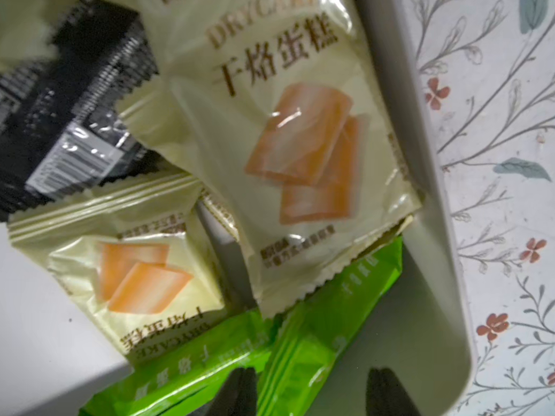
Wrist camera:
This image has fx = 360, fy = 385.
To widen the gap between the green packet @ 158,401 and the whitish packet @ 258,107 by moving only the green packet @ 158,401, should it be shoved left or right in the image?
left
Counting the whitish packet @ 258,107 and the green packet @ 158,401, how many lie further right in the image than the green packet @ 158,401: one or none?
one
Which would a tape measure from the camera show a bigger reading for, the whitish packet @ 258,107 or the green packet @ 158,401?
the green packet
